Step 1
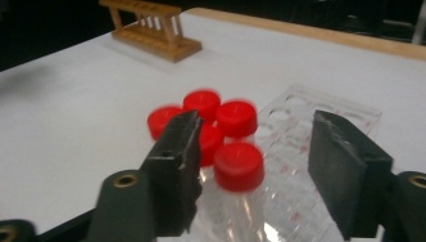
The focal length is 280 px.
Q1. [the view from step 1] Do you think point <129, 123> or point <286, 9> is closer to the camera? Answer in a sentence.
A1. Of point <129, 123> and point <286, 9>, nearest the camera position is point <129, 123>.

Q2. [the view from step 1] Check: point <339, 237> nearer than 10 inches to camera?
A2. Yes.

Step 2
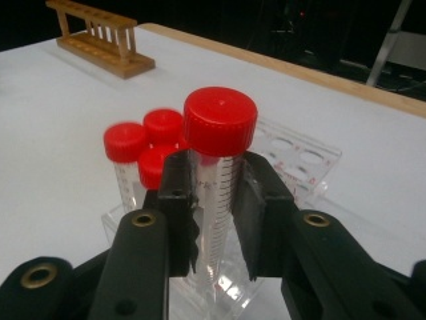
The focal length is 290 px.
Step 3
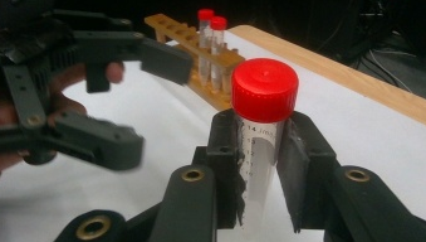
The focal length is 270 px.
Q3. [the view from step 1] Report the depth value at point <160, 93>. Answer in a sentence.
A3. From the lens, point <160, 93> is about 16.4 inches away.

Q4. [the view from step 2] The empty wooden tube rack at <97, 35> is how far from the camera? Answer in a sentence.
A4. Judging by eye, the empty wooden tube rack at <97, 35> is 22.3 inches from the camera.

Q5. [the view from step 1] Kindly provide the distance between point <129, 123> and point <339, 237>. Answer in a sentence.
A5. The distance from point <129, 123> to point <339, 237> is 10.7 inches.

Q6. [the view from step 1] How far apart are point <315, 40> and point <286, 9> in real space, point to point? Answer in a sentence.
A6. From point <315, 40> to point <286, 9> it is 48.6 inches.

